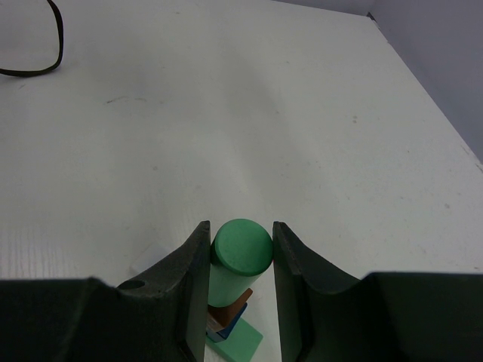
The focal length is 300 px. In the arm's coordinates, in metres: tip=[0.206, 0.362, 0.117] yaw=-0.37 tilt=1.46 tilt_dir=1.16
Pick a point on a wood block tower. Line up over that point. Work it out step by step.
Wood block tower: at (229, 324)
Going straight down, the gripper lands at: (193, 286)
Error right in the image ≈ 0.017 m
Error up in the image ≈ -0.036 m
Image right, in the arm's axes = (cos(yaw), sin(yaw)) = (cos(-0.37), sin(-0.37)) = (0.932, -0.362)
Image up, in the arm's axes = (-sin(yaw), cos(yaw)) = (0.362, 0.932)
Move = error right × image right + error up × image up = 0.017 × (0.932, -0.362) + (-0.036) × (0.362, 0.932) = (0.003, -0.040) m
Target = tip + move = (0.206, 0.362) + (0.003, -0.040) = (0.209, 0.322) m
Length of the move = √(0.003² + (-0.040)²) = 0.040 m
Lined up already (within 0.02 m)? 0.040 ≥ 0.02, so no
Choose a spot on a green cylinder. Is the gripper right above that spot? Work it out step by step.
Green cylinder: at (241, 249)
Going straight down, the gripper lands at: (193, 286)
Error right in the image ≈ -0.005 m, after correcting for the viewing angle (in raw pixels, the point is right of the landing spot)
Error up in the image ≈ -0.019 m, after correcting for the viewing angle (in raw pixels, the point is above the landing spot)
Image right, in the arm's axes = (cos(yaw), sin(yaw)) = (cos(-0.37), sin(-0.37)) = (0.932, -0.362)
Image up, in the arm's axes = (-sin(yaw), cos(yaw)) = (0.362, 0.932)
Move = error right × image right + error up × image up = -0.005 × (0.932, -0.362) + (-0.019) × (0.362, 0.932) = (-0.012, -0.016) m
Target = tip + move = (0.206, 0.362) + (-0.012, -0.016) = (0.194, 0.346) m
Length of the move = √((-0.012)² + (-0.016)²) = 0.02000 m
Lined up (within 0.02 m)? 0.02000 ≥ 0.02, so no
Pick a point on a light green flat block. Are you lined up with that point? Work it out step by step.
Light green flat block: at (241, 344)
Going straight down, the gripper lands at: (193, 286)
Error right in the image ≈ 0.041 m
Error up in the image ≈ -0.044 m
Image right, in the arm's axes = (cos(yaw), sin(yaw)) = (cos(-0.37), sin(-0.37)) = (0.932, -0.362)
Image up, in the arm's axes = (-sin(yaw), cos(yaw)) = (0.362, 0.932)
Move = error right × image right + error up × image up = 0.041 × (0.932, -0.362) + (-0.044) × (0.362, 0.932) = (0.022, -0.056) m
Target = tip + move = (0.206, 0.362) + (0.022, -0.056) = (0.228, 0.306) m
Length of the move = √(0.022² + (-0.056)²) = 0.060 m
Lined up (within 0.02 m)? 0.060 ≥ 0.02, so no
